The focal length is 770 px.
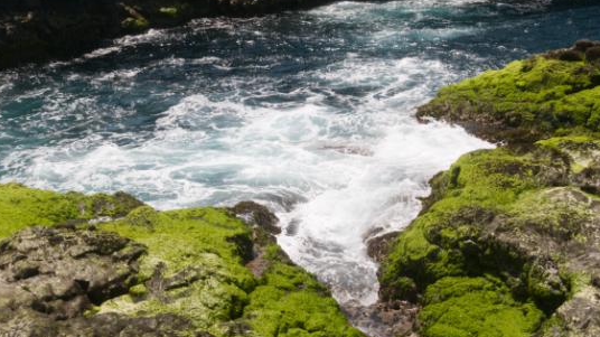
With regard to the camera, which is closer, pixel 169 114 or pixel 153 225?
pixel 153 225

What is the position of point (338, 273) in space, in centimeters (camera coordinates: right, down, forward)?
(110, 300, 2237)

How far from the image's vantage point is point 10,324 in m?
16.1

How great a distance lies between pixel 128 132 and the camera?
36394 mm

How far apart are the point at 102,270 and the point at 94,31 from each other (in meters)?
34.7

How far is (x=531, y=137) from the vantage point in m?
30.0

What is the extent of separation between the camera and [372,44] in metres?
49.5

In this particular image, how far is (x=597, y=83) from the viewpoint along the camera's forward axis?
105 ft

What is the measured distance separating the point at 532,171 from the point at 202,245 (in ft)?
33.3

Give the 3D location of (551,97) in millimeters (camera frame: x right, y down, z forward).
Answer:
(10202, -2881, 31565)

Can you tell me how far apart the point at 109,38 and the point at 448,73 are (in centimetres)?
2321

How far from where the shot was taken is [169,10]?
54629 mm

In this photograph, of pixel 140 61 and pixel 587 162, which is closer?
pixel 587 162

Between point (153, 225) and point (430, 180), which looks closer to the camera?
point (153, 225)

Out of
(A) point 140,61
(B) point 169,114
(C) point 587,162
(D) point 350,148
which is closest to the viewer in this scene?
(C) point 587,162

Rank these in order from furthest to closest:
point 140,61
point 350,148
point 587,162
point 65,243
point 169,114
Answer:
1. point 140,61
2. point 169,114
3. point 350,148
4. point 587,162
5. point 65,243

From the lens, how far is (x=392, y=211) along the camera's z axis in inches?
1019

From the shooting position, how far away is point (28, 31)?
155ft

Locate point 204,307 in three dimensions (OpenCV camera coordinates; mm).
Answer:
(-2255, 3251, 18293)

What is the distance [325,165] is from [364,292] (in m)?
9.82

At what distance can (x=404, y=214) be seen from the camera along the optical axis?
25.5 meters

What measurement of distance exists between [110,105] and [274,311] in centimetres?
2427

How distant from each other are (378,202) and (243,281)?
26.9 feet
